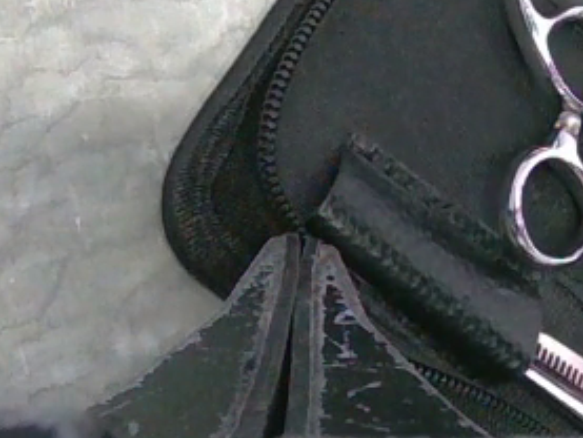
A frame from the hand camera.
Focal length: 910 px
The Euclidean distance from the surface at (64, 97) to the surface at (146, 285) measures 3.3 centimeters.
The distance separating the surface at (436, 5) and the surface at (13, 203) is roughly 8.8 centimeters.
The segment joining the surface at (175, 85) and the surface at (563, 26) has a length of 8.6 centimeters.
